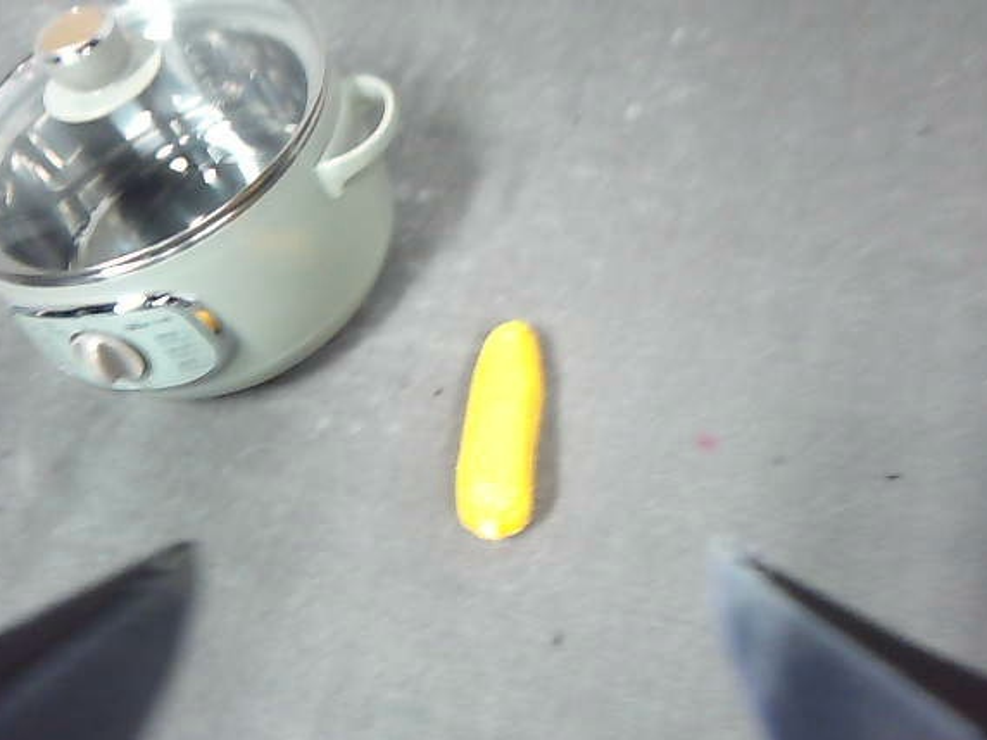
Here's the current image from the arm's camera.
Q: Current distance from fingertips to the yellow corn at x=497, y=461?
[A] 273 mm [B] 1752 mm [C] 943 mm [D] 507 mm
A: A
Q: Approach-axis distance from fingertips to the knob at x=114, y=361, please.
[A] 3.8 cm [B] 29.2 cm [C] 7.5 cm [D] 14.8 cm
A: B
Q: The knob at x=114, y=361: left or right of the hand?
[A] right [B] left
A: B
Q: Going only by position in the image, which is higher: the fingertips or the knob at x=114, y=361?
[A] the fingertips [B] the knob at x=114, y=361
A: B
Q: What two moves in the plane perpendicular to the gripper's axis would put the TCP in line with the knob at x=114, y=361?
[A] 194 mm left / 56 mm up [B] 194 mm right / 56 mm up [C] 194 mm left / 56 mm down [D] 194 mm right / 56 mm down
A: C
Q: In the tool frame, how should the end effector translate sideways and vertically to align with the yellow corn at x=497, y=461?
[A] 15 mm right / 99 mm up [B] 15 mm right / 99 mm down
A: B
